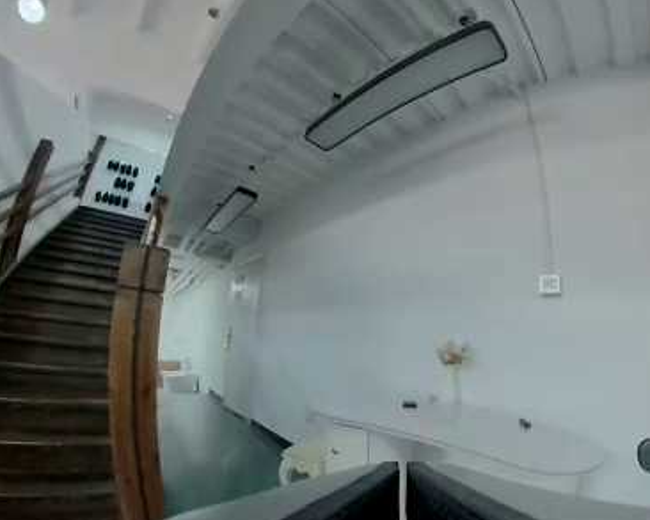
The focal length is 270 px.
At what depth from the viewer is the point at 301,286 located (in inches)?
97.88

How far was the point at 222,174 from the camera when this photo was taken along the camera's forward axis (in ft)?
9.172

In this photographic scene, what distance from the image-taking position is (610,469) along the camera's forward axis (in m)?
0.422

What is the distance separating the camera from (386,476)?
0.249ft

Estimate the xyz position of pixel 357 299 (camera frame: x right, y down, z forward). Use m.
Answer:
(0.220, 0.263, 1.831)

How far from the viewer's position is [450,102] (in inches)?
62.27

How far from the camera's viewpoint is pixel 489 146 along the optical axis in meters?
1.350

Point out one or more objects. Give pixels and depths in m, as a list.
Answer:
- table (460, 433): 0.645 m

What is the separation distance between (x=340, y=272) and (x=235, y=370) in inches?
90.05

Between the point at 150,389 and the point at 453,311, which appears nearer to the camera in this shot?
the point at 150,389

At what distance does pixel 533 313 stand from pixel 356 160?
74.73 inches

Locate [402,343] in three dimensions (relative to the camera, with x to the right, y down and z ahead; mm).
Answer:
(431, 467, 1425)

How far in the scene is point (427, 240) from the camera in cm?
150.2

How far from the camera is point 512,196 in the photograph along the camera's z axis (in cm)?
115.8

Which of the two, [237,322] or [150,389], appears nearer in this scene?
[150,389]

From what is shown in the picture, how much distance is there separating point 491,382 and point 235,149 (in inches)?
102.25

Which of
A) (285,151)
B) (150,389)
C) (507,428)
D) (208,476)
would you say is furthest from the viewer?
(285,151)

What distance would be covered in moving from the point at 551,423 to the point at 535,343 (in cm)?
35.4
